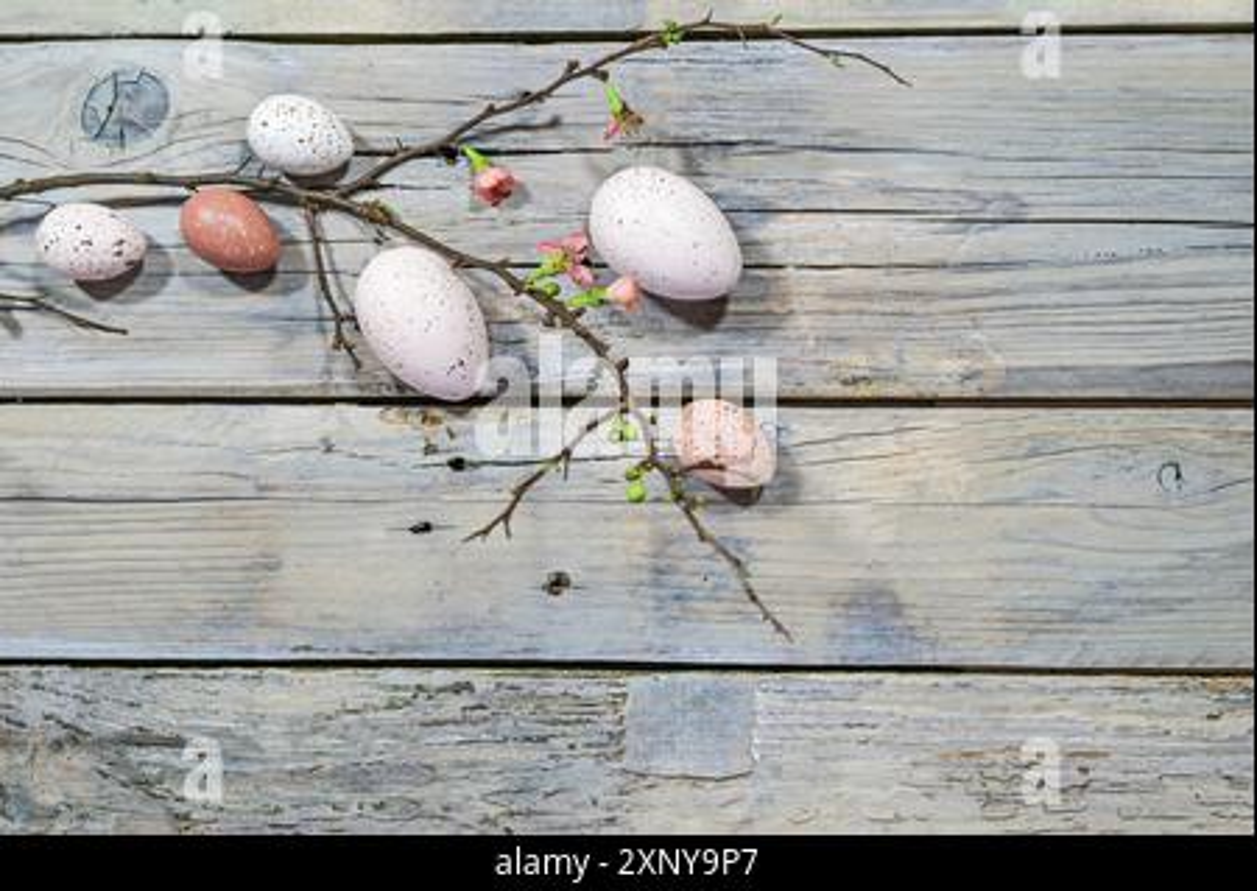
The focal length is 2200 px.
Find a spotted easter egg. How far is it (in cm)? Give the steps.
Location: (666, 236)
Opposite edges: (599, 191), (736, 283)
Size in pixels = √((736 − 599)² + (283 − 191)²) = 165 px
Actual size ≈ 5.6 cm
Distance from the camera = focal length × actual size / size in pixels = 2200 × 5.6 / 165 = 74.7 cm
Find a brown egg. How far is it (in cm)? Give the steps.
Location: (230, 230)
Opposite edges: (185, 205), (277, 261)
Size in pixels = √((277 − 185)² + (261 − 205)²) = 108 px
Actual size ≈ 3.7 cm
Distance from the camera = focal length × actual size / size in pixels = 2200 × 3.7 / 108 = 75.4 cm
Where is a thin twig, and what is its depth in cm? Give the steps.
Location: (596, 71)
Opposite edges: (344, 188), (886, 65)
Size in pixels = √((886 − 344)² + (188 − 65)²) = 556 px
Actual size ≈ 19.6 cm
Distance from the camera = focal length × actual size / size in pixels = 2200 × 19.6 / 556 = 77.6 cm
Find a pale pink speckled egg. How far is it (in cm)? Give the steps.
Location: (423, 322)
Opposite edges: (378, 255), (473, 395)
Size in pixels = √((473 − 378)² + (395 − 255)²) = 169 px
Actual size ≈ 5.7 cm
Distance from the camera = focal length × actual size / size in pixels = 2200 × 5.7 / 169 = 74.2 cm
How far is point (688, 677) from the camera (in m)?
0.782
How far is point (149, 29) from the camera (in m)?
0.785
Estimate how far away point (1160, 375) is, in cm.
77.7
